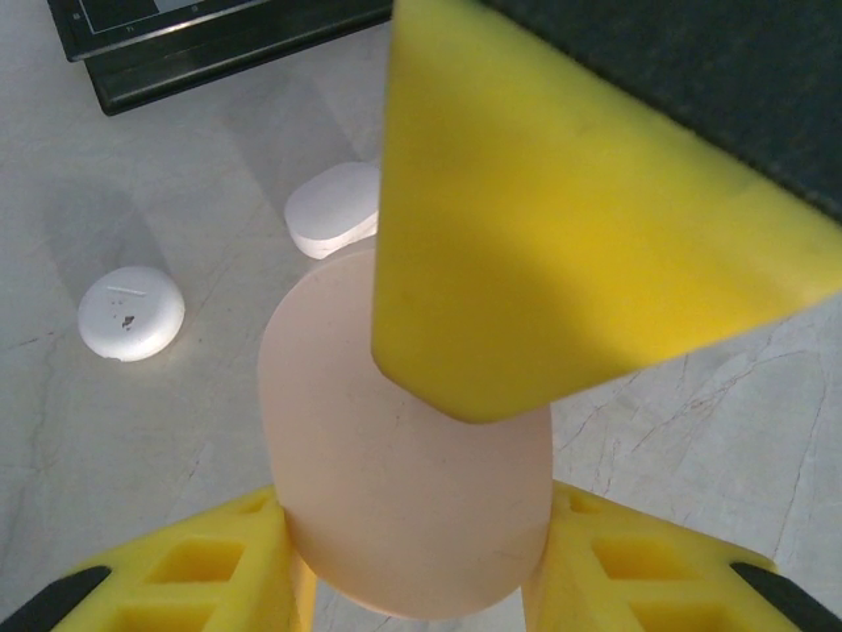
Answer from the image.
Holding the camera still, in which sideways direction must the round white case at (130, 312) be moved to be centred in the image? Right
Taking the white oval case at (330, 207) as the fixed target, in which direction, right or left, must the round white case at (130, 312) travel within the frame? Right
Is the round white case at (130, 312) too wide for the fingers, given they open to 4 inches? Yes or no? No
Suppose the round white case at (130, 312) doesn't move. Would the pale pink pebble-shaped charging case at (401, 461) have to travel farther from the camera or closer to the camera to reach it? Farther
